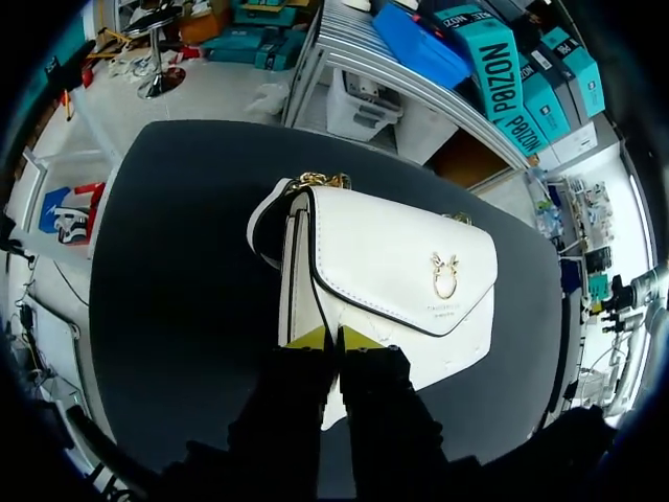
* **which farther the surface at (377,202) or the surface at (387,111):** the surface at (387,111)
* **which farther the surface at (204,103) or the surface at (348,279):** the surface at (204,103)
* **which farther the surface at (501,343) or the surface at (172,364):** the surface at (501,343)
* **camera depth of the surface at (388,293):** 0.124 m
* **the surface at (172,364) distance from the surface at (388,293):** 0.170 m
